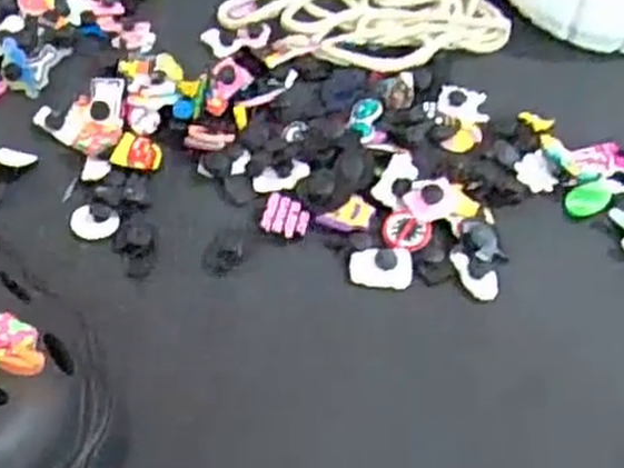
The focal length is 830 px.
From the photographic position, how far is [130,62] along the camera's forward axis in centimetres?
49.9

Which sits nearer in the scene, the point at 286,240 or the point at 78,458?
the point at 78,458

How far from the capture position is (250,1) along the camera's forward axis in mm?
558

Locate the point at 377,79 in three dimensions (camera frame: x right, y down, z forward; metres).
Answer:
(0.040, -0.095, 0.515)

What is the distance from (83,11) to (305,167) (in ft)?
0.65

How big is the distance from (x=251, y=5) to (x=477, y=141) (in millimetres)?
182

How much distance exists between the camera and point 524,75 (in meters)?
0.54

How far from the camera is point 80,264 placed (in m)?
0.41

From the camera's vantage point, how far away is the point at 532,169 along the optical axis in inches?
18.60

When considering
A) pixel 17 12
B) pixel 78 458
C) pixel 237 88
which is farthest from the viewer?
pixel 17 12

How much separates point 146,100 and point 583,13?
0.933 ft

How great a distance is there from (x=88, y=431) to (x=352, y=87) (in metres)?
0.29

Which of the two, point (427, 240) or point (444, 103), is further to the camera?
point (444, 103)

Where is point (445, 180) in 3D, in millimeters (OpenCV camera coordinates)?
(72, -29, 451)

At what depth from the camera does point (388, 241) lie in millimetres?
433

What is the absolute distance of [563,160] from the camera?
1.563ft

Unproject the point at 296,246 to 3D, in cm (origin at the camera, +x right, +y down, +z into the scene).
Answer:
(-0.8, 0.6, 43.0)

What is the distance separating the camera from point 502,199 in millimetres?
465

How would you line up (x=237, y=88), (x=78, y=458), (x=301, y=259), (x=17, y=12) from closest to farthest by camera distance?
(x=78, y=458), (x=301, y=259), (x=237, y=88), (x=17, y=12)

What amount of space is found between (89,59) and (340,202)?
0.614 ft

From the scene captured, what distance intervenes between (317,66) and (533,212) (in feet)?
0.54

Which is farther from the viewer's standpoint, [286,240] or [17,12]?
[17,12]

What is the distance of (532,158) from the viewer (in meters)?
0.47
